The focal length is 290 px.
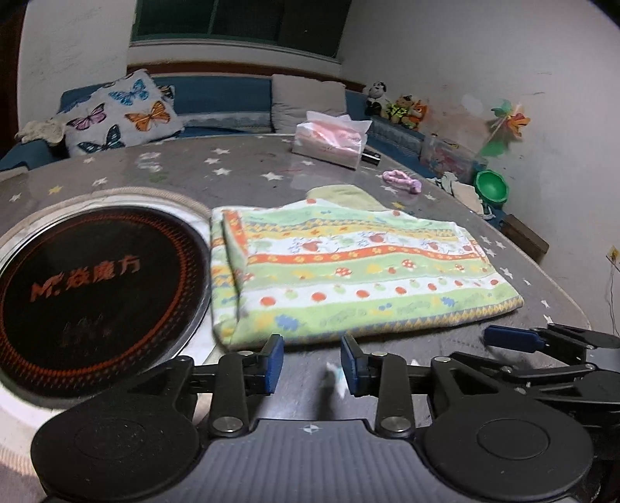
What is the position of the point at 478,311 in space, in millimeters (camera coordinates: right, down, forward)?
(153, 37, 234)

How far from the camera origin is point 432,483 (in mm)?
40

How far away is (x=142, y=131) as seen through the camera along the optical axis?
107.1 cm

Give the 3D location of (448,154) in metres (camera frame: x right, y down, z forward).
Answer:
(0.878, -0.757, 1.612)

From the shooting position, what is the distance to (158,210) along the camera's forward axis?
0.28 meters

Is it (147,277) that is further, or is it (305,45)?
(305,45)

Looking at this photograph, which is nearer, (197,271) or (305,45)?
(197,271)

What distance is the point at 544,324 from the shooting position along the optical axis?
268 mm

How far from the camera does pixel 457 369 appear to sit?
0.275 ft

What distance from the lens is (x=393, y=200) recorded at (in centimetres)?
41.4

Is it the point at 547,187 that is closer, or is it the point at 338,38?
the point at 547,187

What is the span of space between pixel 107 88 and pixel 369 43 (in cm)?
227.3

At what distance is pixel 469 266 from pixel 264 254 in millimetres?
218

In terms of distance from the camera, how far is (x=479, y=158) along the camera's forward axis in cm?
157.2

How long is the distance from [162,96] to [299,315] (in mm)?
1581

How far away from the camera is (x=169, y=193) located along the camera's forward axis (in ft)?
0.98

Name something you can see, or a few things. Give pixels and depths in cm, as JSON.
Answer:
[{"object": "grey star-print table", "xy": [233, 170], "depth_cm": 37.7}, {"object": "round black induction cooktop", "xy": [93, 294], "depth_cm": 17.7}, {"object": "tissue box", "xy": [329, 141], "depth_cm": 45.6}, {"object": "folded garment", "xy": [349, 271], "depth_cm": 22.7}]

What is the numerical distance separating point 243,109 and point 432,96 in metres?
1.40
